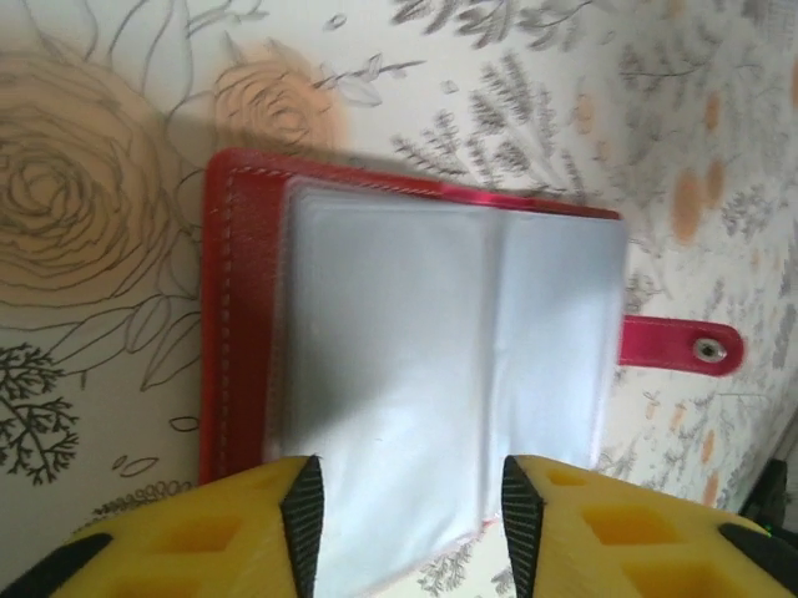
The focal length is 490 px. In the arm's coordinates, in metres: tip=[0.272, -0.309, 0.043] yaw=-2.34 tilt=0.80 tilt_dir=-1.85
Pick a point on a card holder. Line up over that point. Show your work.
Card holder: pixel (412, 336)
Going straight down, the gripper lands at: (355, 448)
Offset right in the picture: about 0.017 m
Offset up in the picture: about 0.023 m
Picture right, in the arm's axes = (cos(yaw), sin(yaw)) = (cos(-2.34), sin(-2.34)) = (-0.696, -0.718)
Picture up, in the arm's axes = (-sin(yaw), cos(yaw)) = (0.718, -0.696)
Move = offset right * picture right + offset up * picture up = 0.017 * (-0.696, -0.718) + 0.023 * (0.718, -0.696) = (0.005, -0.028) m
Target = tip + move = (0.272, -0.309) + (0.005, -0.028) = (0.277, -0.337) m
Length of the move = sqrt(0.005^2 + (-0.028)^2) = 0.028 m
Already lined up (within 0.02 m)? 0.028 >= 0.02, so no
